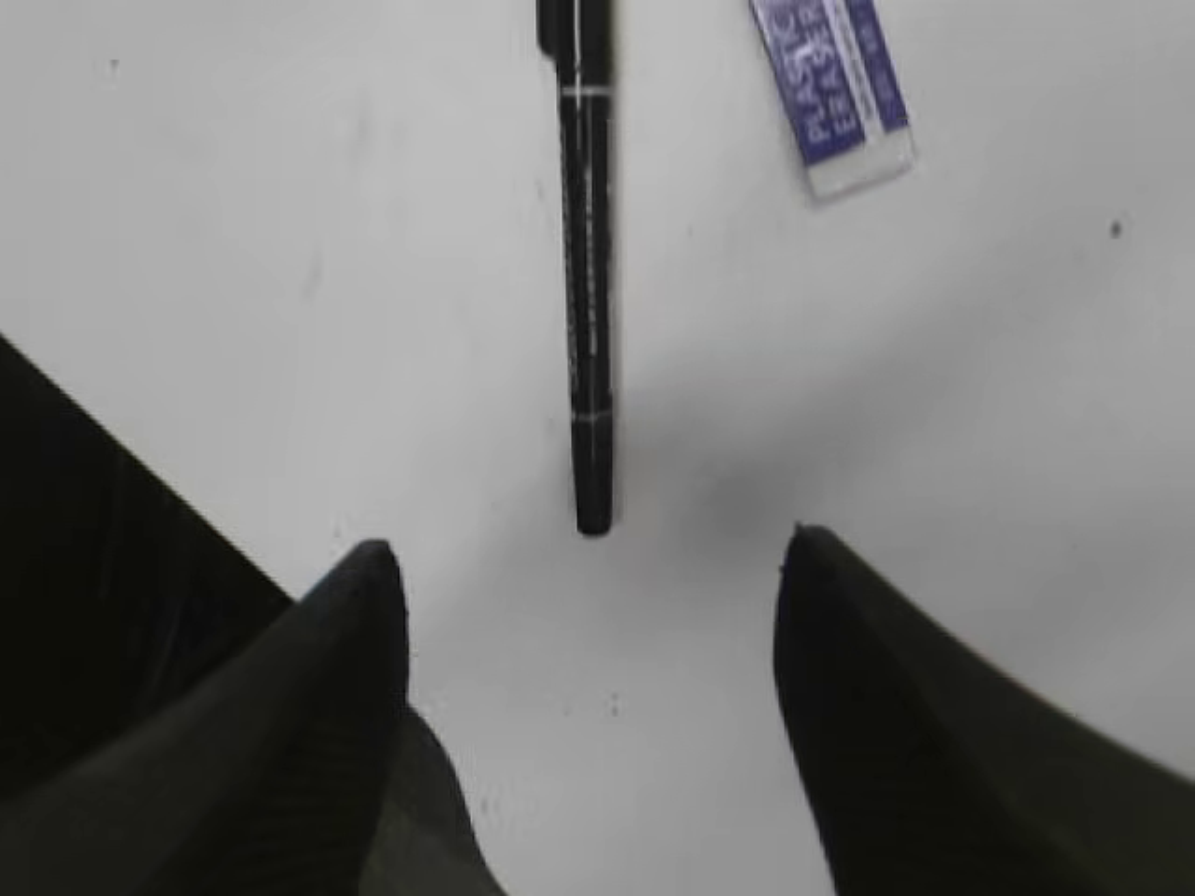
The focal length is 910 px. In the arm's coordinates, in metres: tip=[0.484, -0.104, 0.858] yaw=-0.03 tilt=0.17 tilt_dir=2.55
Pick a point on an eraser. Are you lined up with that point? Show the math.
Eraser: pixel (835, 84)
Where the gripper would land: (637, 412)
Offset right in the image ≈ 0.034 m
Offset up in the image ≈ 0.065 m
Image right, in the arm's axes = (cos(yaw), sin(yaw)) = (cos(-0.03), sin(-0.03)) = (1.000, -0.030)
Image up, in the arm's axes = (-sin(yaw), cos(yaw)) = (0.030, 1.000)
Move = offset right × image right + offset up × image up = 0.034 × (1.000, -0.030) + 0.065 × (0.030, 1.000) = (0.036, 0.064) m
New position = tip + move = (0.484, -0.104) + (0.036, 0.064) = (0.520, -0.040) m
Length of the move = √(0.036² + 0.064²) = 0.073 m
Lined up (within 0.02 m)? 0.073 ≥ 0.02, so no
